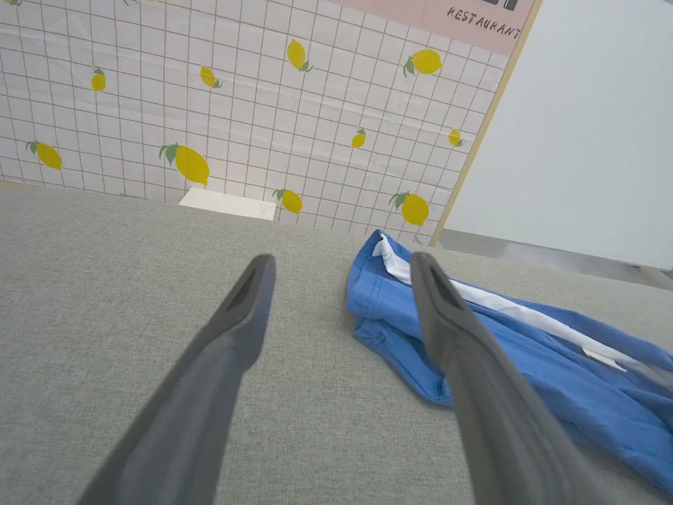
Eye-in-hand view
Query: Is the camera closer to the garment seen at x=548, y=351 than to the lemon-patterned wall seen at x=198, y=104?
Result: yes
